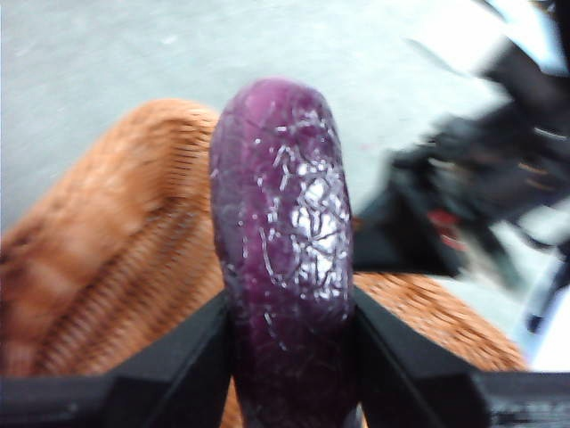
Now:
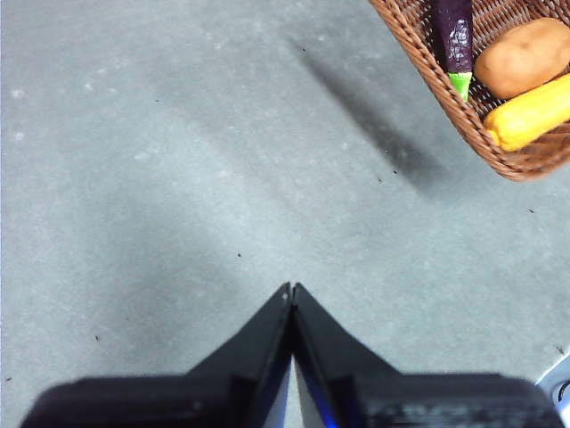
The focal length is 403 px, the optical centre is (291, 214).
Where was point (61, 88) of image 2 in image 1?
out of view
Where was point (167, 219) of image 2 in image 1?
out of view
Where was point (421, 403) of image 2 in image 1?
on the gripper
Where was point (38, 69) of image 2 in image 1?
out of view
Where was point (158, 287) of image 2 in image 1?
out of view
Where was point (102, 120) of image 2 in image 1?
out of view
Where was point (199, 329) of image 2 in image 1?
out of view
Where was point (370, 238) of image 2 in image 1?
hidden
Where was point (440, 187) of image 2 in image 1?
hidden
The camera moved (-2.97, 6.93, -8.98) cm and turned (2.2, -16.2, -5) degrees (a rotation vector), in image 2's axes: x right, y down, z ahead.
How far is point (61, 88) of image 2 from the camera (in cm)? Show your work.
In image 1: out of view, so can't triangulate
Estimated depth ≈ 51.4 cm
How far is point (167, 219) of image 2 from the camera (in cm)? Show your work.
In image 1: out of view, so can't triangulate
Estimated depth ≈ 43.0 cm
